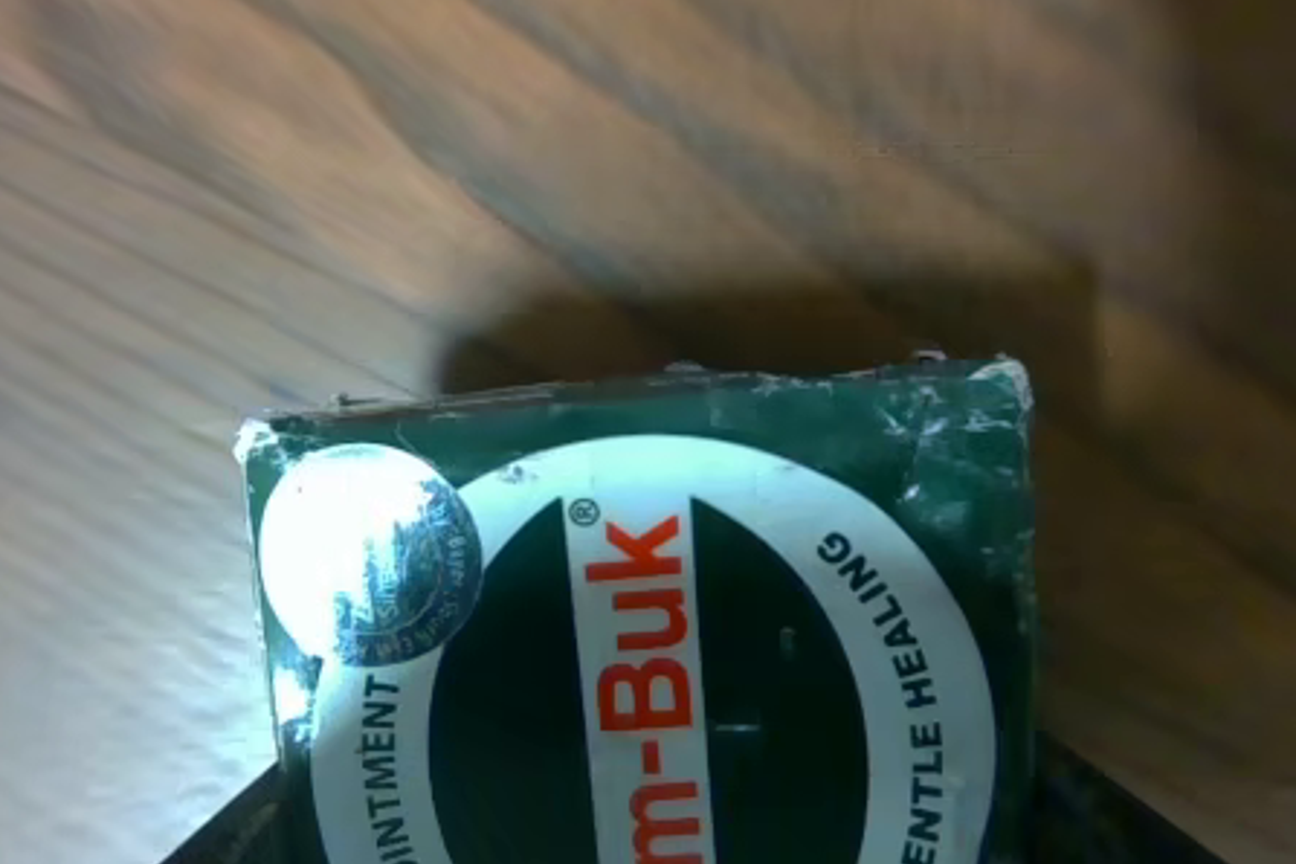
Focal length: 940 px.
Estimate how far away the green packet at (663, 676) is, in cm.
7.2
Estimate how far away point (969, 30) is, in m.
0.090
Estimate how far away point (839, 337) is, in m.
0.095
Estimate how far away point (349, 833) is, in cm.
7.2
